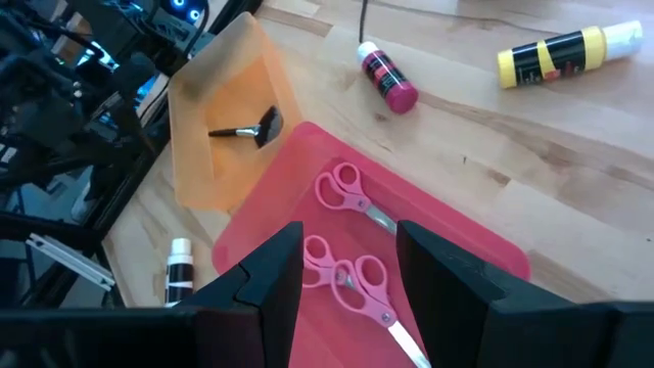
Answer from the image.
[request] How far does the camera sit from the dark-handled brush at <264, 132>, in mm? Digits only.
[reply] 468
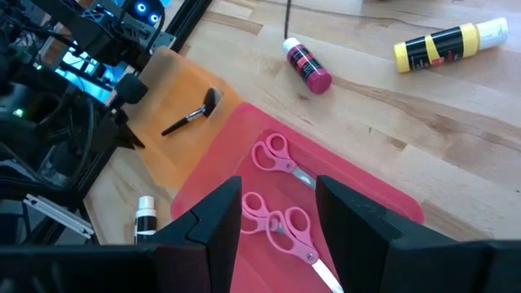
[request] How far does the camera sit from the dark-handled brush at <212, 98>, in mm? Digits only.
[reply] 481
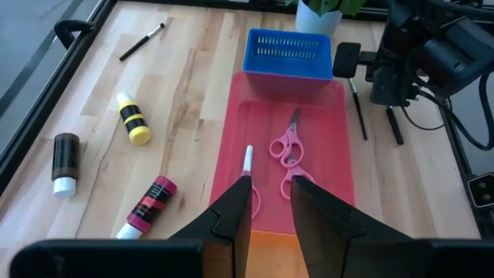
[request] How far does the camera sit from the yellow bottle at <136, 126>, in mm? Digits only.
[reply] 406
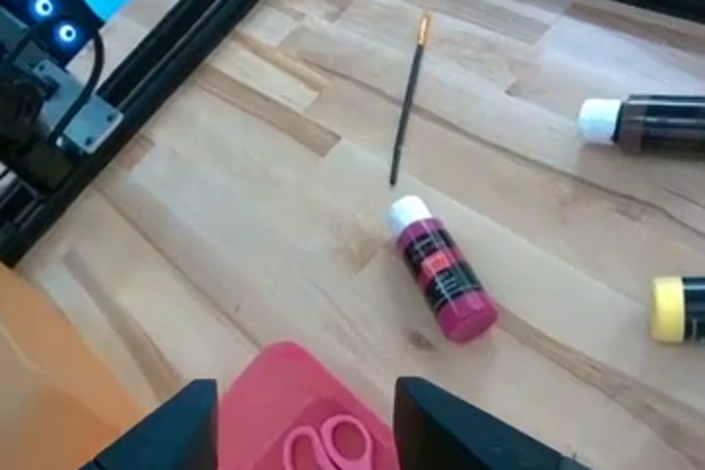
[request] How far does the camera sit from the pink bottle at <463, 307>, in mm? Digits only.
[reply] 362
